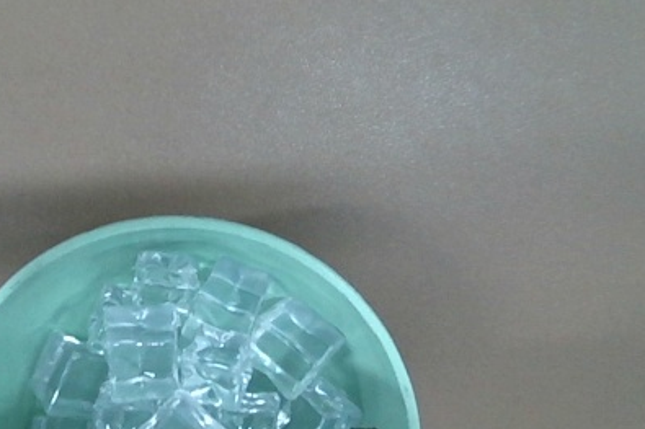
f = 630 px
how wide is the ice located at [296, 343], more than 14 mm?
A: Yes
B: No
A
